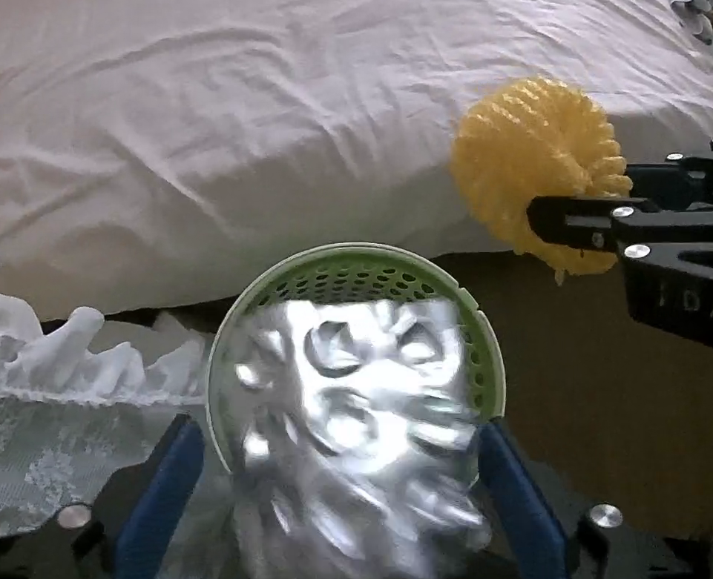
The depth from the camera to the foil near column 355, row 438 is 0.09 m.
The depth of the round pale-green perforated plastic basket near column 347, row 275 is 0.45 m.
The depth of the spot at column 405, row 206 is 0.49 m.
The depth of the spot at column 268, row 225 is 0.46 m.
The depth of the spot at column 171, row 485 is 0.09 m.
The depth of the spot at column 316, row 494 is 0.09 m.
